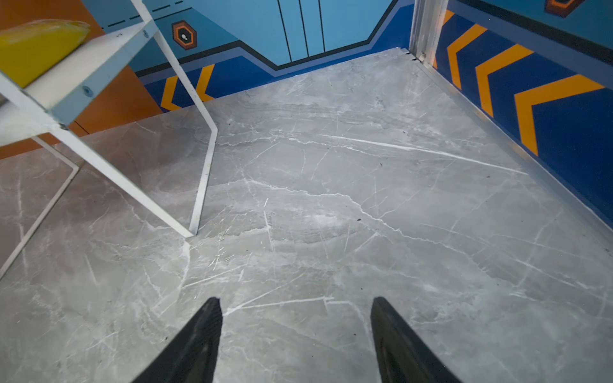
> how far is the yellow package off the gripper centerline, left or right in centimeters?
25.9 left
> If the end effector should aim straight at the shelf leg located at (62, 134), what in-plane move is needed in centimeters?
16.4 left, then 5.2 up
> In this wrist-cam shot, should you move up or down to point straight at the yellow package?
up
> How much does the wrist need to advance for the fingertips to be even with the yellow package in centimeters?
19.0
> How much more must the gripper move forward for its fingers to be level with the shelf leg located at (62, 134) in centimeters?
8.2
